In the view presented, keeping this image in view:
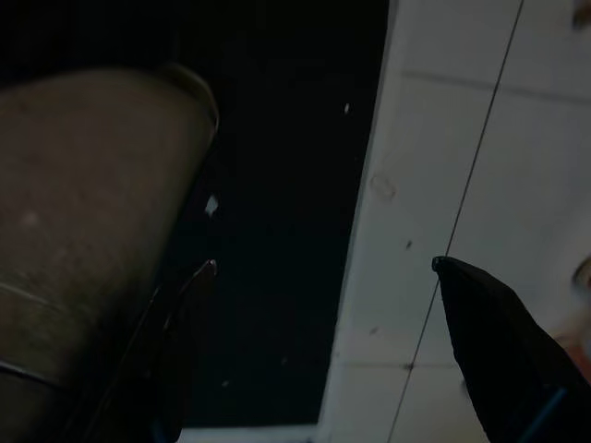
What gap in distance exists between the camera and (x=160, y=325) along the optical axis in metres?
0.075

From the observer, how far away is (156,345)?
71 millimetres
